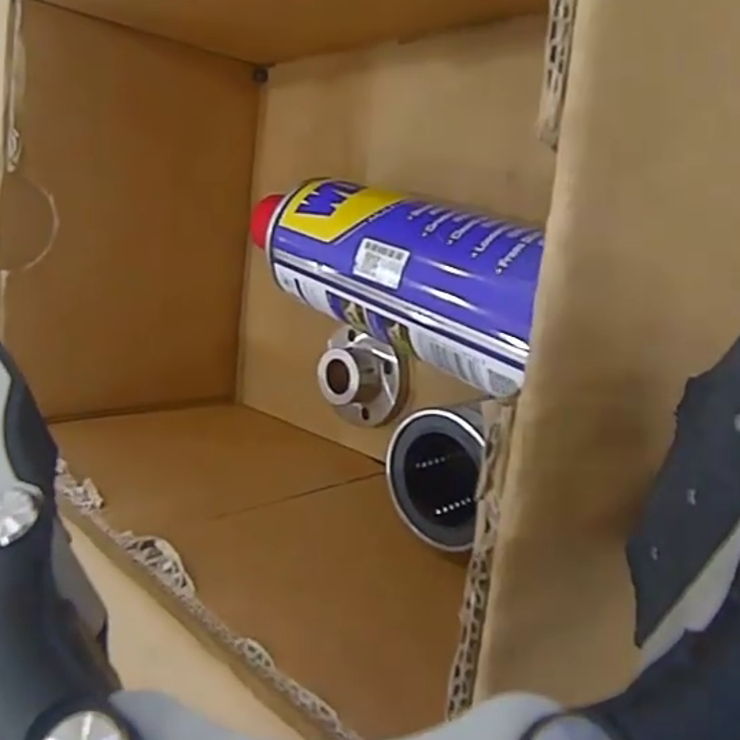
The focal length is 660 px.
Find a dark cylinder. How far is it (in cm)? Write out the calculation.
Location: (440, 474)
Endpoints: (435, 407), (435, 548)
Span in the image = 548 - 407 = 141 px
Actual span ≈ 5.1 cm
Distance from the camera = focal length · actual span / span in the image = 660 · 5.1 / 141 = 23.9 cm
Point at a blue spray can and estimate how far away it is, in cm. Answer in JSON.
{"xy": [406, 258], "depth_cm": 25.1}
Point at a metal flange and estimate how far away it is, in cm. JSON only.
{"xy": [359, 374], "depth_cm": 33.7}
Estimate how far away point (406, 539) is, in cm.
26.6
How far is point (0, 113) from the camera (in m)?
0.333
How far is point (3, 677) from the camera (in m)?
0.067
